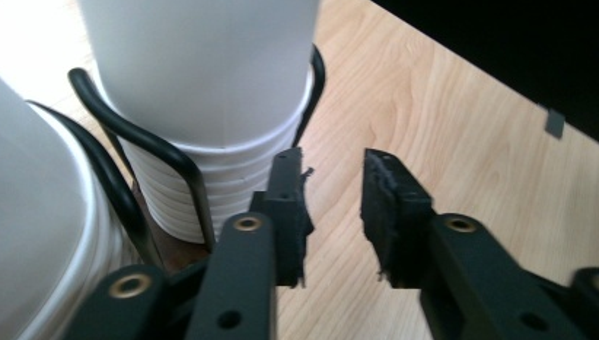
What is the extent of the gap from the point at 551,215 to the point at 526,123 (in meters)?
0.124

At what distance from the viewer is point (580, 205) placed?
328 millimetres

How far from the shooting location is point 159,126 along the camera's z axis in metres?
0.109

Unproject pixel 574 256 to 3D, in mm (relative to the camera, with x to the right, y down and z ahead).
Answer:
(257, 80, 291)

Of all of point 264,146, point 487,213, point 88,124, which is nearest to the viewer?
point 264,146

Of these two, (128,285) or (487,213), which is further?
(487,213)

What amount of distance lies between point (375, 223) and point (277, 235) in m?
0.030

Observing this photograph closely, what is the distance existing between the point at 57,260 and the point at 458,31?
0.597 metres

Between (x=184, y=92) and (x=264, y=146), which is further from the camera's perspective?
(x=264, y=146)

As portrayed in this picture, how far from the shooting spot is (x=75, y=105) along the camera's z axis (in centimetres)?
25.5

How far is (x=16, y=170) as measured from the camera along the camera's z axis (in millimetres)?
62

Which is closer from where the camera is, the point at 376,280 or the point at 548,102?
the point at 376,280

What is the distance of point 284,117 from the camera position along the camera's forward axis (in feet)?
0.410

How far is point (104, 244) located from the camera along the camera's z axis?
0.091 m

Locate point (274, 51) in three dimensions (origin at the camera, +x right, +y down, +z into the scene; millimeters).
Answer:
(-7, -36, 96)

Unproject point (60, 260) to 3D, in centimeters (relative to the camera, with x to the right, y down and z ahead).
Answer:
(-5.4, 2.0, 7.1)

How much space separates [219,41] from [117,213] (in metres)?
0.063

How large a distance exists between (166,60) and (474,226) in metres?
0.090

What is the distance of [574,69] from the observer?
1.495 ft

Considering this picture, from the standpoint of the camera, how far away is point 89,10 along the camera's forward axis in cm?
8.5

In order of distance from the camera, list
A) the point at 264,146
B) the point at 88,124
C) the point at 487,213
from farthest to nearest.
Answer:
the point at 487,213
the point at 88,124
the point at 264,146

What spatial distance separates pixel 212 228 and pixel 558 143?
41.5 cm

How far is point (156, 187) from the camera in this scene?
0.151m
